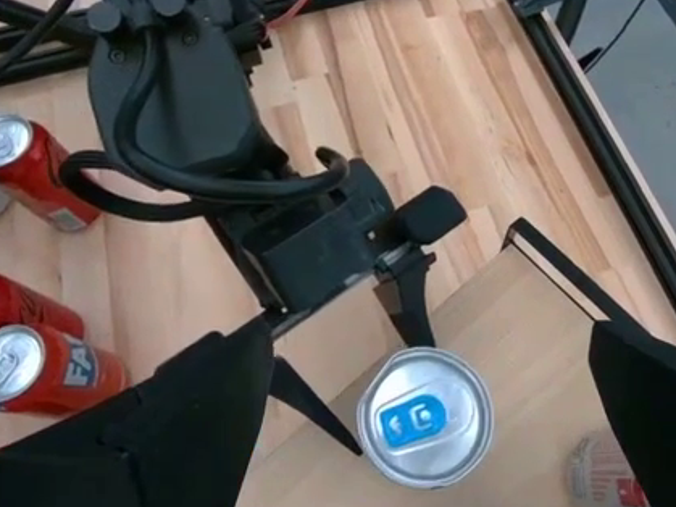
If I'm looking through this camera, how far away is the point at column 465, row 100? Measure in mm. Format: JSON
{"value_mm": 593}

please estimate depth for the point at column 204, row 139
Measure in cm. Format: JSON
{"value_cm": 20}

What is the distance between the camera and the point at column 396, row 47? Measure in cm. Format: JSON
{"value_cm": 63}

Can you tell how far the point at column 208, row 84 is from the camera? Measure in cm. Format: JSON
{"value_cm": 21}

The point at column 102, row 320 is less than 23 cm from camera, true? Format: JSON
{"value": false}

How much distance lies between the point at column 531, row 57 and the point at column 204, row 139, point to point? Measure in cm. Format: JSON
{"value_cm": 53}

